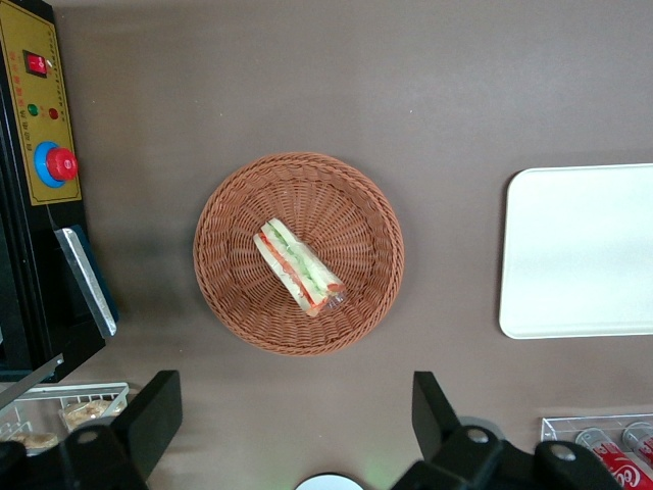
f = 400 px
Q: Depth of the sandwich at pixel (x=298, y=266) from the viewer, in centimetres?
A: Around 51.1 centimeters.
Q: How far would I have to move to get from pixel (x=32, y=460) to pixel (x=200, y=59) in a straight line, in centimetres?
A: Around 55.0 centimeters.
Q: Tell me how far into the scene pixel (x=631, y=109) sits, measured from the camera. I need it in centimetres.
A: Around 54.4 centimeters.
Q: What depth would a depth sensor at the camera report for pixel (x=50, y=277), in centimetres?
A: Around 49.4 centimeters.
